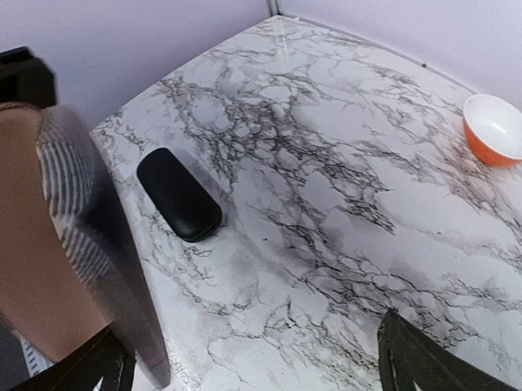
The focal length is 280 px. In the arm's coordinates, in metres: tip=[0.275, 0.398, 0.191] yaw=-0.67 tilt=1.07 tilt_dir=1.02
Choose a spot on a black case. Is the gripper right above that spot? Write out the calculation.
Black case: at (189, 209)
Going straight down, the gripper lands at: (296, 351)
Offset right in the picture: about -0.110 m
Offset up in the picture: about 0.154 m
Picture right, in the arm's axes = (cos(yaw), sin(yaw)) = (cos(-0.67), sin(-0.67)) = (0.784, -0.621)
Picture up, in the arm's axes = (-sin(yaw), cos(yaw)) = (0.621, 0.784)
Move = offset right * picture right + offset up * picture up = -0.110 * (0.784, -0.621) + 0.154 * (0.621, 0.784) = (0.009, 0.189) m
New position = tip + move = (0.275, 0.398) + (0.009, 0.189) = (0.284, 0.587) m
Length of the move = sqrt(0.009^2 + 0.189^2) = 0.189 m
Lined up (within 0.02 m)? 0.189 >= 0.02, so no
